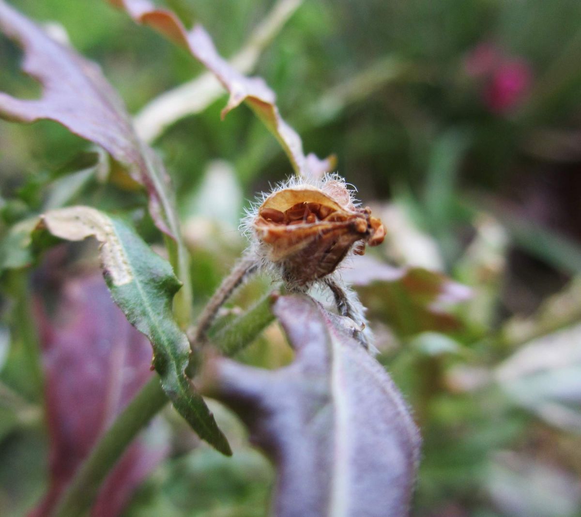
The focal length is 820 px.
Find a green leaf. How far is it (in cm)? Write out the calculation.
Pixel: (142, 304)
Endpoints: (84, 206), (229, 454)
Apparent size = √((229 − 84)² + (454 − 206)²) = 287 px
Actual size ≈ 1.9 cm
Distance from the camera = focal length × actual size / apparent size = 820 × 1.9 / 287 = 5.4 cm
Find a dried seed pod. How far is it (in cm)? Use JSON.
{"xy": [311, 229], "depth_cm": 5.1}
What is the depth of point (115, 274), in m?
0.054
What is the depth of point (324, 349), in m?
0.050
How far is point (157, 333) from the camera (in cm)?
5.2
